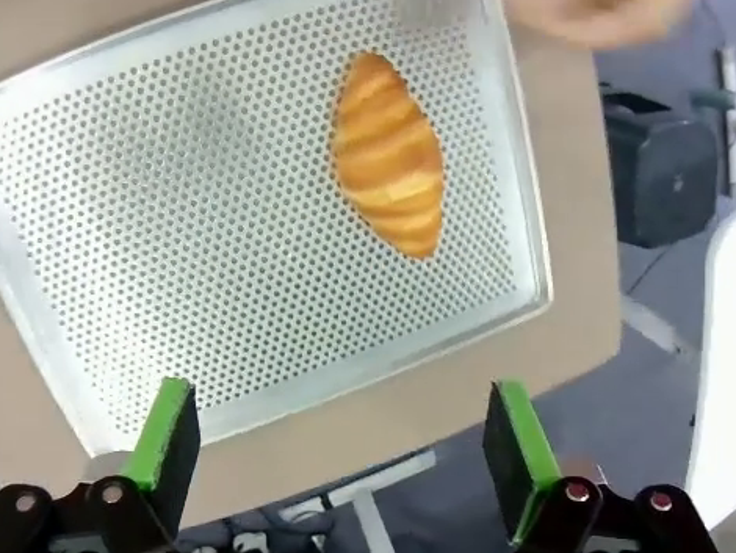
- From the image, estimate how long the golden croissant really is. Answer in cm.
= 12.5
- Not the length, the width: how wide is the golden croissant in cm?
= 7.2
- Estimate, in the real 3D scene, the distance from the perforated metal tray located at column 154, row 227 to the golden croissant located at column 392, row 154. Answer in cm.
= 17.0
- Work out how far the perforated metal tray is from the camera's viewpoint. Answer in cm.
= 37.9
